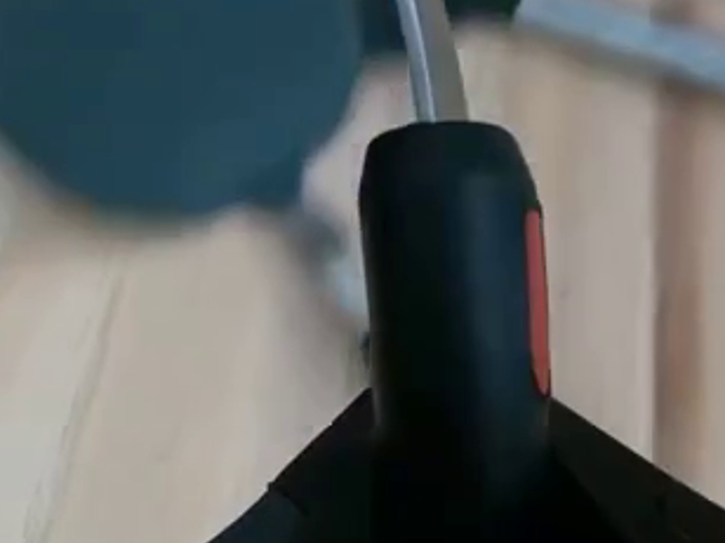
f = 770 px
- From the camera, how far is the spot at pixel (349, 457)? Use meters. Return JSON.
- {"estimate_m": 0.080}
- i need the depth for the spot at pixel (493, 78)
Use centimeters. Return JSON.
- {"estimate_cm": 28.9}
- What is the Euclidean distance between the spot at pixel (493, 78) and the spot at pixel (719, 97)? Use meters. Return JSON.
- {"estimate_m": 0.087}
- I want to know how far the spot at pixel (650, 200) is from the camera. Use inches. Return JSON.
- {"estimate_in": 10.6}
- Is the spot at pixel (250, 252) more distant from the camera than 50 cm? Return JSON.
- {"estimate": false}
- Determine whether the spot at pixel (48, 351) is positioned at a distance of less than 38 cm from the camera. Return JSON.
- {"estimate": true}
